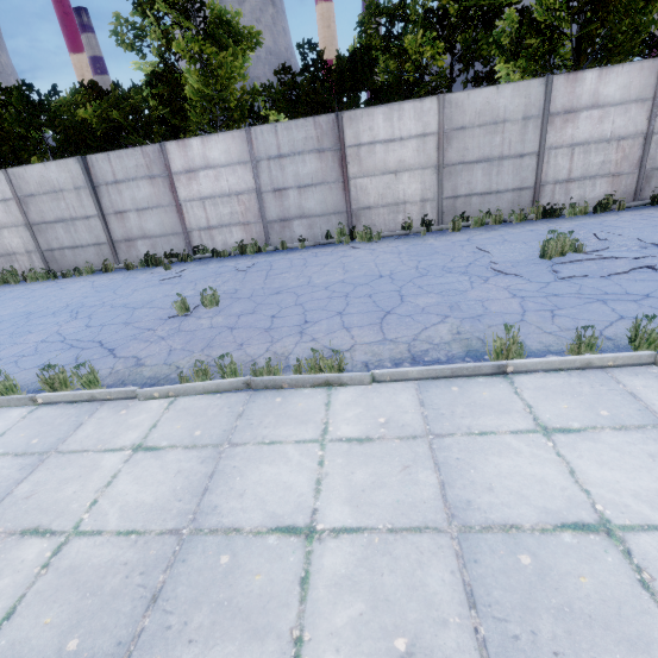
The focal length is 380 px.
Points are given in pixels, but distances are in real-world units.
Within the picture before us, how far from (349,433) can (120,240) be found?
1343 centimetres

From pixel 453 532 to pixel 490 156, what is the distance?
12.0 meters

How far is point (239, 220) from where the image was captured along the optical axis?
43.4 ft

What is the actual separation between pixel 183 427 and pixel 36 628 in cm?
203

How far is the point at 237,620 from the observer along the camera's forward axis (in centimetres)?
222

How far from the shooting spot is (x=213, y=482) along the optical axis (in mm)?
3317

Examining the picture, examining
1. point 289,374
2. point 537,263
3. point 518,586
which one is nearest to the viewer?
point 518,586

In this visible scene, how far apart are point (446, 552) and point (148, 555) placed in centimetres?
214

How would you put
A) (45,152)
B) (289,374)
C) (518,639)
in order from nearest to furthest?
(518,639) → (289,374) → (45,152)

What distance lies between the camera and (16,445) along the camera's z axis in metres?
4.21

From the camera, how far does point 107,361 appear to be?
6129mm

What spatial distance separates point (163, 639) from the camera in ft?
7.11

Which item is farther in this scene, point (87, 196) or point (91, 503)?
point (87, 196)

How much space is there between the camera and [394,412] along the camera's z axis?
3.95 m

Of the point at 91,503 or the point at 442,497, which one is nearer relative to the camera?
the point at 442,497

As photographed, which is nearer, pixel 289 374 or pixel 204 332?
pixel 289 374

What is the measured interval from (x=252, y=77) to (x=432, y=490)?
265 feet

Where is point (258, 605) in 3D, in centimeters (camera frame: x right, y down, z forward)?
(-44, 173, 229)

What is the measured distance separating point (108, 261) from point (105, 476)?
11883 mm

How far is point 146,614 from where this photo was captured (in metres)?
2.31

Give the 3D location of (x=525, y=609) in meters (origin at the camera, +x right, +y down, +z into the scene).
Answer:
(1.11, 1.59, 2.12)

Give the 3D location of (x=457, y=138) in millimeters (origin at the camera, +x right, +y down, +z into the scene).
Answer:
(3801, -5624, 11693)

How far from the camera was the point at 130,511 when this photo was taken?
3.12 meters
